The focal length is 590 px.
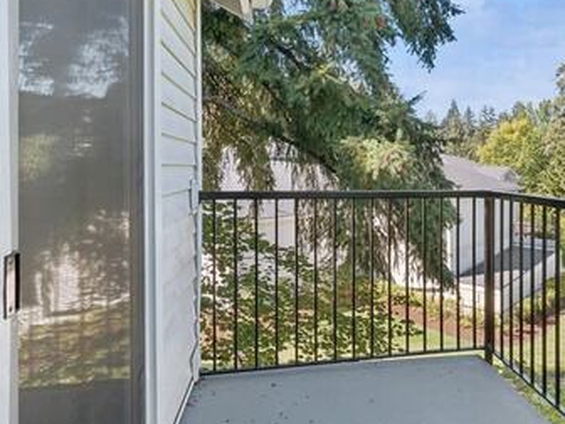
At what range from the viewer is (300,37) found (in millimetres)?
5634

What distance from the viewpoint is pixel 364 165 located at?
5341 mm

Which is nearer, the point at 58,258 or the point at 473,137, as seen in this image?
the point at 58,258

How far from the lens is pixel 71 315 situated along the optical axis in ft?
4.22

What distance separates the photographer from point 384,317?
23.6ft

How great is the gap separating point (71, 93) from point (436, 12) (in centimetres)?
647

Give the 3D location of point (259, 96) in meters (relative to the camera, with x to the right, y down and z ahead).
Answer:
(-0.21, -1.21, 6.17)

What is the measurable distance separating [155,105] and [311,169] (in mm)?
4141

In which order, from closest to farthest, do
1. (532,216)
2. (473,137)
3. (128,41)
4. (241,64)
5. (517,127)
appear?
(128,41), (532,216), (241,64), (517,127), (473,137)

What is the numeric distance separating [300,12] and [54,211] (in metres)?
4.88

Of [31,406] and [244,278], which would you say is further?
[244,278]

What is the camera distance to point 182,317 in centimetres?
286

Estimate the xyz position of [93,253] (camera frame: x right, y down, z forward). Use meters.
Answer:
(-0.42, 0.09, 1.44)

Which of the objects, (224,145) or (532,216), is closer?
(532,216)

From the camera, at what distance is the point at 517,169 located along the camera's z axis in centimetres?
2361

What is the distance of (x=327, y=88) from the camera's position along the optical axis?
5.54 meters

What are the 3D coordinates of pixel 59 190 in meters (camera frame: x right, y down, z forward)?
(-0.42, -0.04, 1.21)

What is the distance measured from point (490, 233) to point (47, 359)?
2.59 metres

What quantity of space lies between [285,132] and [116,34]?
4.61m

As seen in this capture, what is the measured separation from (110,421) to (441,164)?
4895mm

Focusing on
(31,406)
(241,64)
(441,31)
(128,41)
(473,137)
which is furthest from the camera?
(473,137)

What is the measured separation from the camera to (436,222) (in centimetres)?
545

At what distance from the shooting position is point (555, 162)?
20.0 meters
